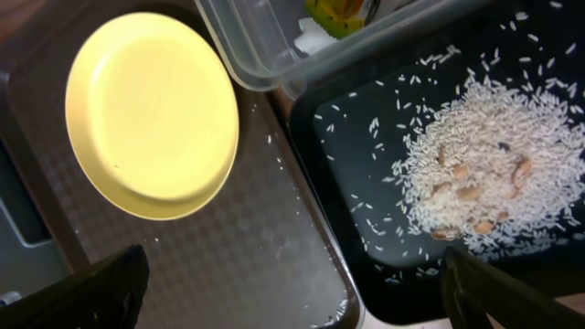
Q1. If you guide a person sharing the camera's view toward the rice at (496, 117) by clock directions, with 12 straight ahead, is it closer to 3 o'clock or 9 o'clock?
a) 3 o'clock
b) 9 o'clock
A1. a) 3 o'clock

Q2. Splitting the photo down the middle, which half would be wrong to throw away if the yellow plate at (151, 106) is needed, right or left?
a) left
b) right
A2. a) left

